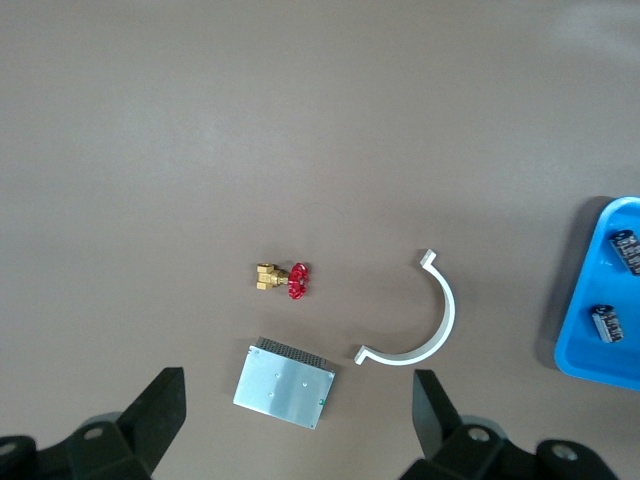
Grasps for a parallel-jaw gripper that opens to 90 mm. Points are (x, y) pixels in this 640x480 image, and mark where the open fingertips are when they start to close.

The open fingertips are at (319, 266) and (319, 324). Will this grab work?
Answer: No

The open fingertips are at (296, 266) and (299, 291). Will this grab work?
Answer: No

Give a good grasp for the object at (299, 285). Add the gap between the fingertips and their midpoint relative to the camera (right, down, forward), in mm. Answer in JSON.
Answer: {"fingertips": [[284, 278], [313, 278]], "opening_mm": 43, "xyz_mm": [-35, 50, 561]}

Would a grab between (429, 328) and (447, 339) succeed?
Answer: Yes

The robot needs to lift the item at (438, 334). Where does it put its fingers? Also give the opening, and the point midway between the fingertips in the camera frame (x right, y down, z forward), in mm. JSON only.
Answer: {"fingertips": [[428, 322], [452, 337]], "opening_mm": 44, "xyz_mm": [174, 127, 574]}

